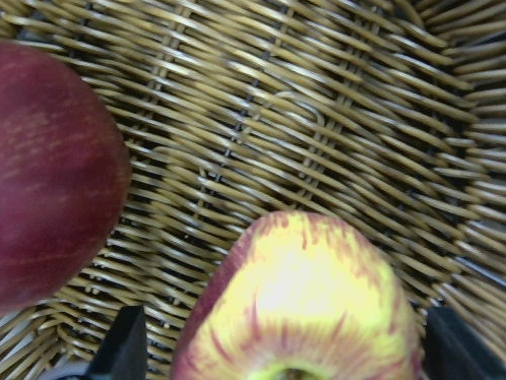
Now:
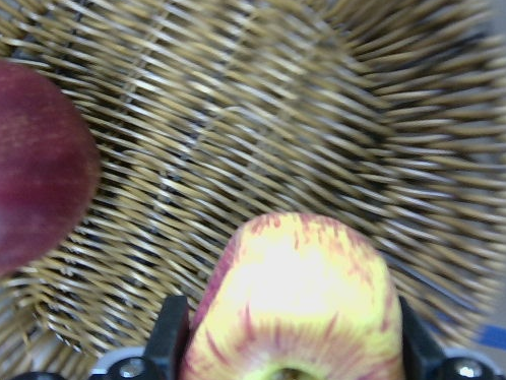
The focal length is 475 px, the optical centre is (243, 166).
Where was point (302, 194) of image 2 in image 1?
[367, 193]
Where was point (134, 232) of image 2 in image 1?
[169, 241]
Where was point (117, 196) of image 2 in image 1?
[148, 201]
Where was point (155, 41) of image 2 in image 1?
[188, 15]
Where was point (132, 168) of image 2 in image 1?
[165, 167]
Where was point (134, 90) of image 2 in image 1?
[164, 75]
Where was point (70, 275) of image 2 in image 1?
[96, 294]
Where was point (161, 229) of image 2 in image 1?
[199, 237]
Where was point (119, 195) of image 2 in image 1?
[151, 200]
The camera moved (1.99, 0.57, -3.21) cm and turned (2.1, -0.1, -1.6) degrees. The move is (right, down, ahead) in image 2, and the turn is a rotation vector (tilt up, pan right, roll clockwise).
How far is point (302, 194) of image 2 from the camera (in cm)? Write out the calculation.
In image 1: (367, 193)
Lens distortion: small
Without the rotation = (367, 193) rotated by (-2.1, 0.1, 1.6) degrees = (367, 214)
Parallax in x = 367 - 302 = 65 px
Pixels from centre = 367 - 243 = 124 px
Depth = (focal length * move right - pixels from centre * move ahead) / parallax = (475 * 1.99 - 124 * (-3.21)) / 65 = (945.25 - (-398.04)) / 65 = 1343.29 / 65 = 20.7 cm
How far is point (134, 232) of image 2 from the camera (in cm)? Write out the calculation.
In image 1: (169, 241)
Lens distortion: small
Without the rotation = (169, 241) rotated by (-2.1, 0.1, 1.6) degrees = (167, 257)
Parallax in x = 167 - 134 = 33 px
Pixels from centre = 167 - 243 = -76 px
Depth = (focal length * move right - pixels from centre * move ahead) / parallax = (475 * 1.99 - (-76) * (-3.21)) / 33 = (945.25 - 243.96) / 33 = 701.29 / 33 = 21.3 cm
